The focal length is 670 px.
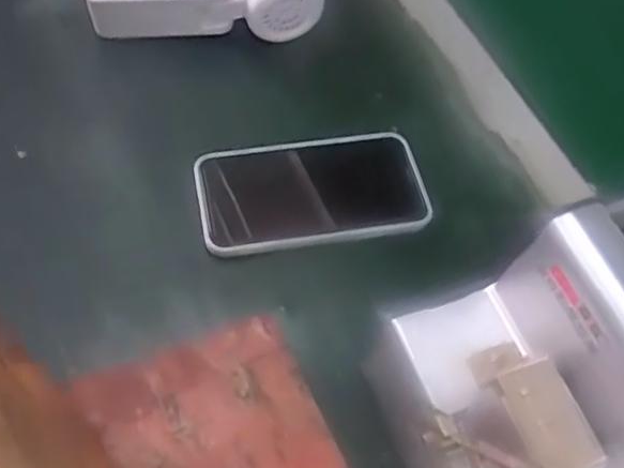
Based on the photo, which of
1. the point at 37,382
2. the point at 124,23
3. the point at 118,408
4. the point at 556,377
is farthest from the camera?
the point at 124,23

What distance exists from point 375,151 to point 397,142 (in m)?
0.016

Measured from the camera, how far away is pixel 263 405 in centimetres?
33.9

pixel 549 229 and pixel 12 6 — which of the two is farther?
pixel 12 6

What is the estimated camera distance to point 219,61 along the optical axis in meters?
0.500

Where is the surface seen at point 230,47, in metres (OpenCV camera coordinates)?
(-0.060, -0.138, 0.488)

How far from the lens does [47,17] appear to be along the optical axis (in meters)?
0.482

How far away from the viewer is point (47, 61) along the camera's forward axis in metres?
0.517

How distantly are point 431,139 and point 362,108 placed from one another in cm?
5.4

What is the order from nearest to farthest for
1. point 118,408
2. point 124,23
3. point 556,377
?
point 556,377, point 118,408, point 124,23

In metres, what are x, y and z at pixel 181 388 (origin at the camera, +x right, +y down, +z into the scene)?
(-0.065, 0.076, 0.330)

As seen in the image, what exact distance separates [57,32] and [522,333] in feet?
1.269

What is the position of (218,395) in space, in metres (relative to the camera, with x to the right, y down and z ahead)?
(-0.047, 0.081, 0.336)

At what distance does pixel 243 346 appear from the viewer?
348 millimetres

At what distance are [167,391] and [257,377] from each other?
4.6cm

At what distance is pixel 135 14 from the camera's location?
44.3 cm

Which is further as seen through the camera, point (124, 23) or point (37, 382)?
point (124, 23)

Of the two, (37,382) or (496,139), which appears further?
(496,139)

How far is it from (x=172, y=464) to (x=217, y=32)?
0.967 feet

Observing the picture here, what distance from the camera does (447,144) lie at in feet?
1.557

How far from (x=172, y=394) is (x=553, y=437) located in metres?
0.170

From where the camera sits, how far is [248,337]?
351 mm

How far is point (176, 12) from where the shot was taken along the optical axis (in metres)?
0.444
